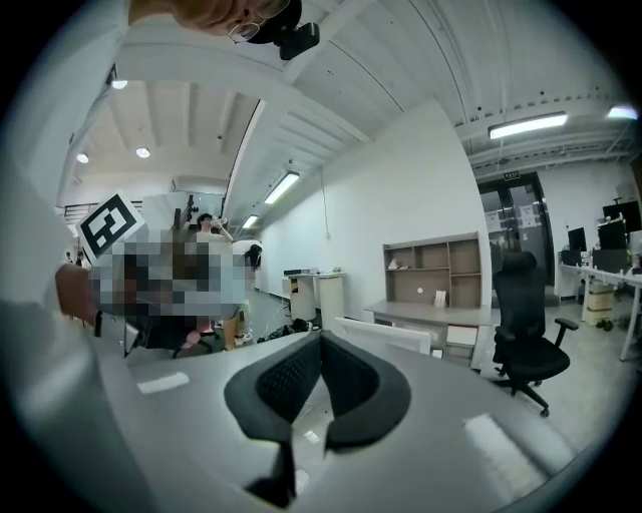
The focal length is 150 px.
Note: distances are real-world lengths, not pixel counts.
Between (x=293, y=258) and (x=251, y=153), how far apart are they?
2143mm

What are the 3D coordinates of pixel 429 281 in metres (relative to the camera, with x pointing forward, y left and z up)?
(1.243, -1.034, -0.239)

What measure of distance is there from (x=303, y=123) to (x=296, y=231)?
2015mm

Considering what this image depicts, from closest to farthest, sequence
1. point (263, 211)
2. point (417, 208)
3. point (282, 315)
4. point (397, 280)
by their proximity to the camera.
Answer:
1. point (417, 208)
2. point (397, 280)
3. point (282, 315)
4. point (263, 211)

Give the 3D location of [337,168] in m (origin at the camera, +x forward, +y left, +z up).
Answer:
(2.166, -0.265, 1.362)

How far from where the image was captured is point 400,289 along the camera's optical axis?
1.48 meters

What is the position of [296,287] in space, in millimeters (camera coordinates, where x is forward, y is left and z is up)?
(2212, 359, -465)

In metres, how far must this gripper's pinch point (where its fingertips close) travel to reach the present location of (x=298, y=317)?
2.31

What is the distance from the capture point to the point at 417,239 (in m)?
1.34

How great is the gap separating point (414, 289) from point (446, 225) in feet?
2.22

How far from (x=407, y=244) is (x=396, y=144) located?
3.860 feet

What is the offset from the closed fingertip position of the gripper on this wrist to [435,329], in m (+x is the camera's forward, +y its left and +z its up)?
(0.753, -0.824, -0.468)

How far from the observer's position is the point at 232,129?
151.30 inches

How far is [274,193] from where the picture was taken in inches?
103.04

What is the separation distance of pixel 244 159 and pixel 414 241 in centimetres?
235.0

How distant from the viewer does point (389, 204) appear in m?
1.56

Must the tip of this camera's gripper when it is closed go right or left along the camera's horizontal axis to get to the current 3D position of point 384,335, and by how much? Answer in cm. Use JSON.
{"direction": "right", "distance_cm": 28.3}

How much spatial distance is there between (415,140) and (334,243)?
1691mm

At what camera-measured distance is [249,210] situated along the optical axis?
4.12 m

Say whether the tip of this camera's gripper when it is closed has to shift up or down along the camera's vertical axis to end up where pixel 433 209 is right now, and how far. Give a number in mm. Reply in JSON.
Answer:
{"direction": "up", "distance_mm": 487}

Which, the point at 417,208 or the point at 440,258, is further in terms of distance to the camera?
the point at 417,208

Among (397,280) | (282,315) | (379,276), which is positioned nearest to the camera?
(397,280)

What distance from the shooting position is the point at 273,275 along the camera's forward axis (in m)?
4.23

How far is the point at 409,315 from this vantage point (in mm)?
1036

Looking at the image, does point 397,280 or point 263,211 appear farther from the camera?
point 263,211

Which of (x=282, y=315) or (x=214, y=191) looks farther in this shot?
(x=214, y=191)

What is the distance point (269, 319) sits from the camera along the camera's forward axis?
2.46 m
